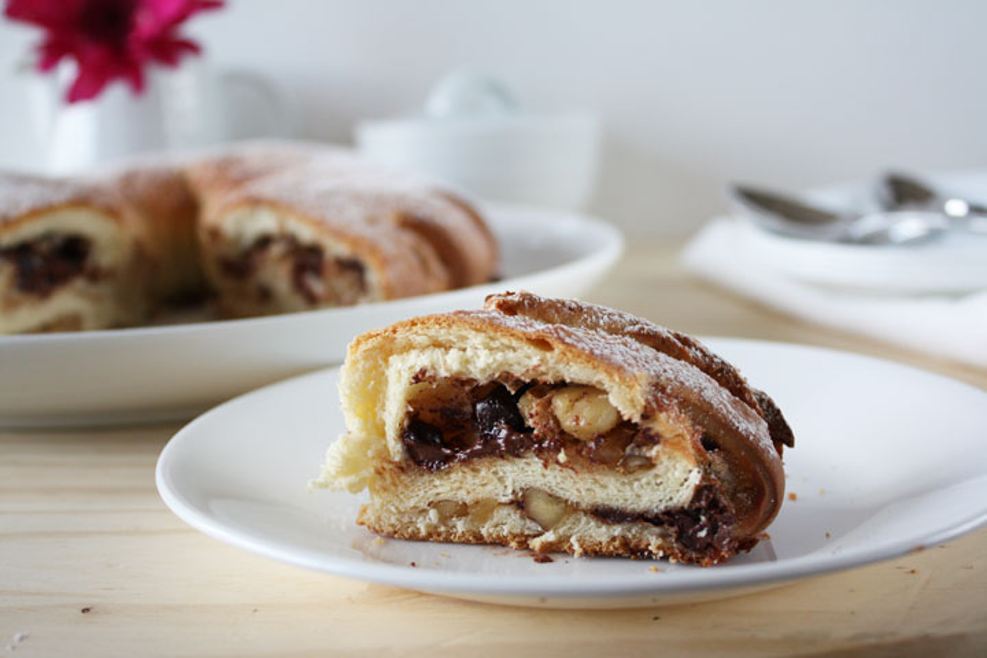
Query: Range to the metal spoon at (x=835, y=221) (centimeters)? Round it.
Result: 68 centimeters
